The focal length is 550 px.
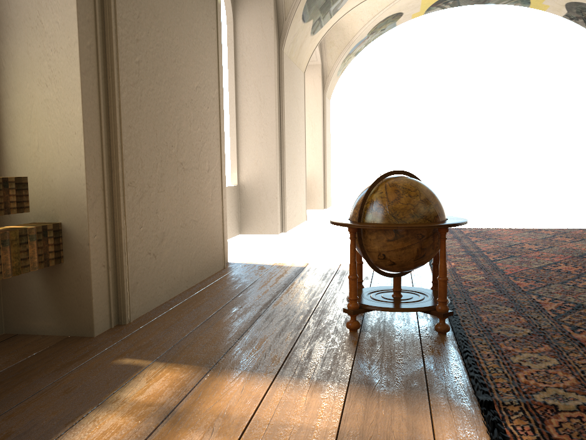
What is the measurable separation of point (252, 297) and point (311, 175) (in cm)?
1423

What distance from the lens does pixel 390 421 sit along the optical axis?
3.19 meters

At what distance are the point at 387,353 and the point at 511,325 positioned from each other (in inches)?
54.8

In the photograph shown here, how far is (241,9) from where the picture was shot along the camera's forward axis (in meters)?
12.4

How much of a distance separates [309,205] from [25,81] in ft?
52.1

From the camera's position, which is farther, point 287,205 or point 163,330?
point 287,205

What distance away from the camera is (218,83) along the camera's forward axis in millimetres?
8149

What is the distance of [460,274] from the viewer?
745 centimetres

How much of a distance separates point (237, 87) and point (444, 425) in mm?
10498

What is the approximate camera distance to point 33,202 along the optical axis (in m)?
4.95

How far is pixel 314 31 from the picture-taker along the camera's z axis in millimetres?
14780

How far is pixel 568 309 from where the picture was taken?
5.54 meters

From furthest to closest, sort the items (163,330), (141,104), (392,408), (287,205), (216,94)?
(287,205), (216,94), (141,104), (163,330), (392,408)

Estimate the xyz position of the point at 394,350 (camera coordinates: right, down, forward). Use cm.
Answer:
(81, 105, 443)

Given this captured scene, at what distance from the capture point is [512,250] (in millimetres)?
9501

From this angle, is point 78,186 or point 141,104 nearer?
point 78,186

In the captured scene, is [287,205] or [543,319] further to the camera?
[287,205]

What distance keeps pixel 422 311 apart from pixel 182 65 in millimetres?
4115

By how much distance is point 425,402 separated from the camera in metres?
3.43

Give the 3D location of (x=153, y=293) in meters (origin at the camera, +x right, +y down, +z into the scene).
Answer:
(-1.50, 0.79, 5.96)

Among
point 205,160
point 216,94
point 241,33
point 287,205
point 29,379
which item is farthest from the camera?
point 287,205

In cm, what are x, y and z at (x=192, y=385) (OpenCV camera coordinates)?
(-69, 113, 378)

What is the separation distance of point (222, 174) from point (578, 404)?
5.98 m
